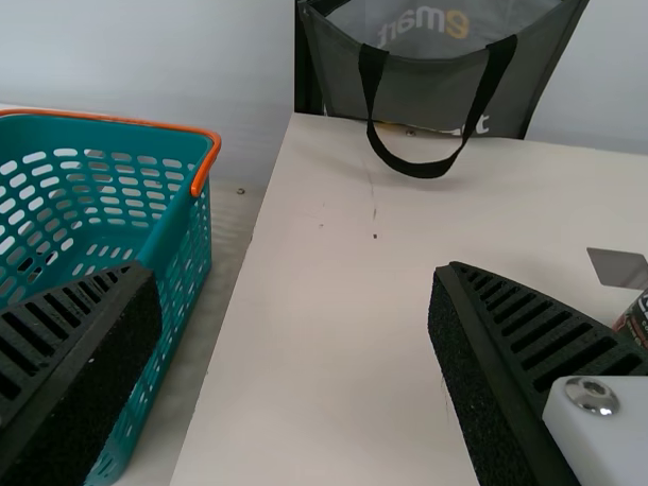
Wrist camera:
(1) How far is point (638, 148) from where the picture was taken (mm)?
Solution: Somewhere near 764 mm.
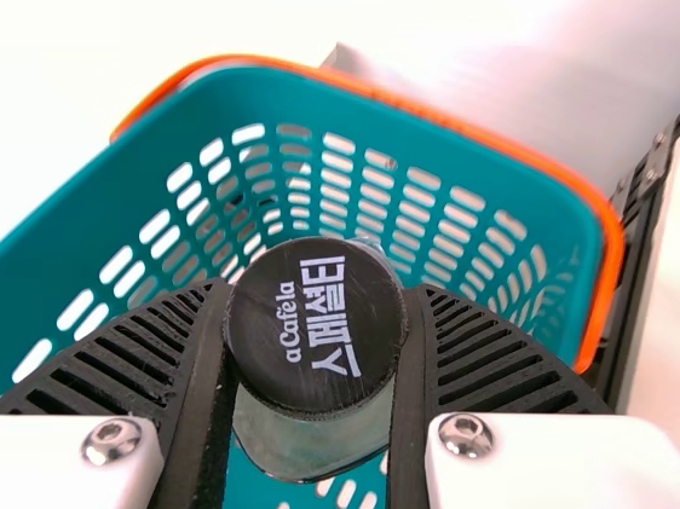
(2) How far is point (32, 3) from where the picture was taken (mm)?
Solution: Somewhere near 618 mm.
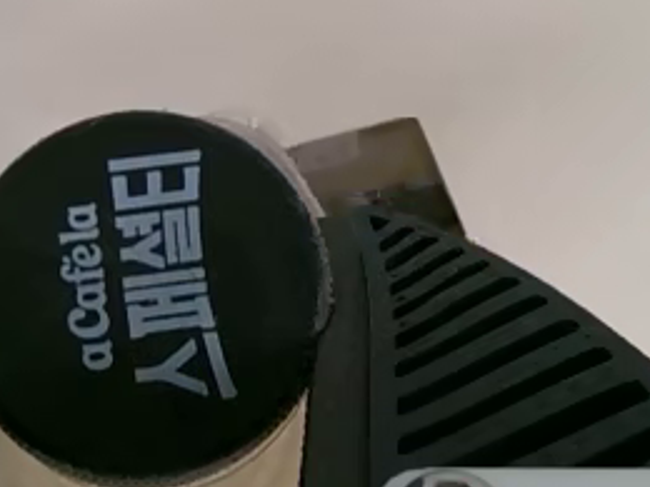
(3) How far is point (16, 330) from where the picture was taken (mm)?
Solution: Somewhere near 98 mm.
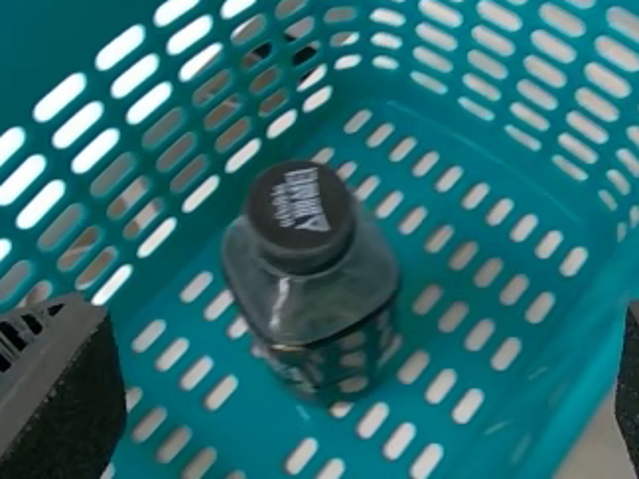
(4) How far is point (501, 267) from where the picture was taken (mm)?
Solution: Somewhere near 443 mm.
